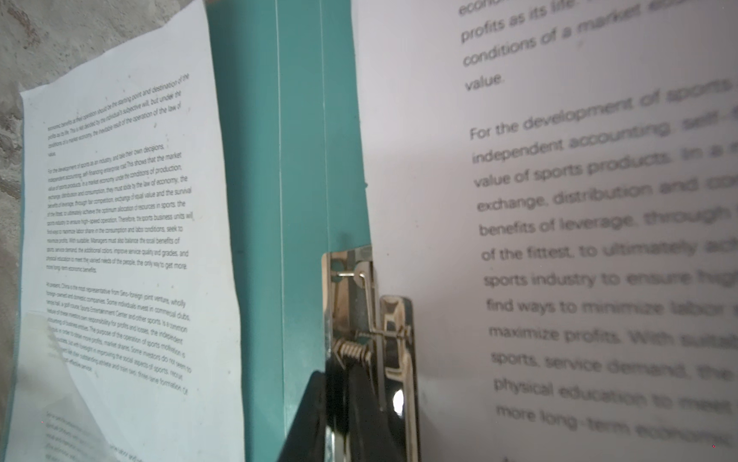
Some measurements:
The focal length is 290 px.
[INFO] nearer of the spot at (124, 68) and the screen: Not visible.
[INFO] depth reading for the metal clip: 9.3cm.
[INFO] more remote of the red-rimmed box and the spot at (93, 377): Not found.
